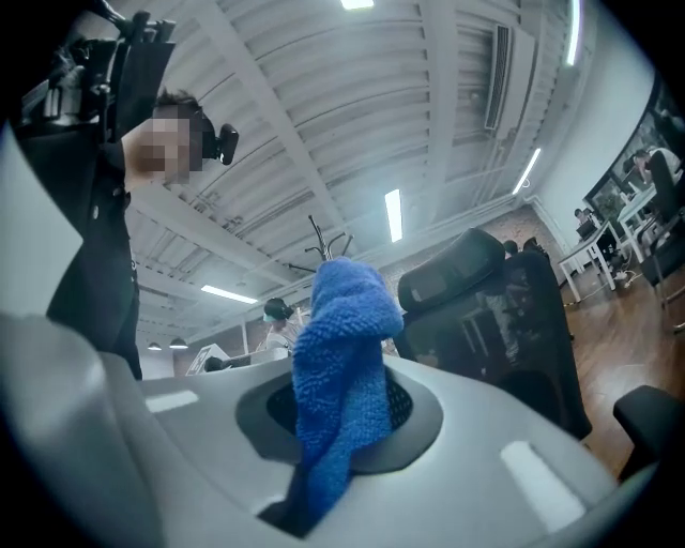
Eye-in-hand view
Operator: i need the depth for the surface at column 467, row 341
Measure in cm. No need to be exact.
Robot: 37 centimeters
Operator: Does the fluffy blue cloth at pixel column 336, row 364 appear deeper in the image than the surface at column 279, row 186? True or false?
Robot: False
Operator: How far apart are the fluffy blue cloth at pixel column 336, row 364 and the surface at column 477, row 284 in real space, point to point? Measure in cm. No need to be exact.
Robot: 52 centimeters
